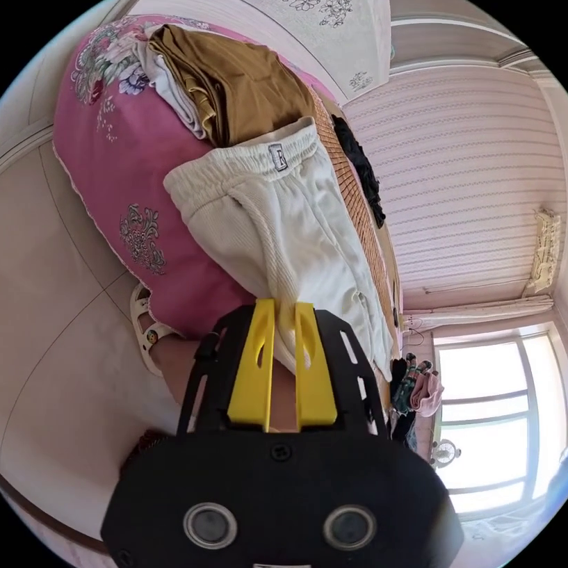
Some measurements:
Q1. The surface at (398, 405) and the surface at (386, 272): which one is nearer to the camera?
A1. The surface at (398, 405), I think.

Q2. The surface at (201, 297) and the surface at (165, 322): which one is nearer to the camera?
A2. The surface at (201, 297), I think.

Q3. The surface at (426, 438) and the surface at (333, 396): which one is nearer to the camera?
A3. The surface at (333, 396), I think.

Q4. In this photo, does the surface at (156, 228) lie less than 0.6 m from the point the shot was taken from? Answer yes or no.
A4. Yes

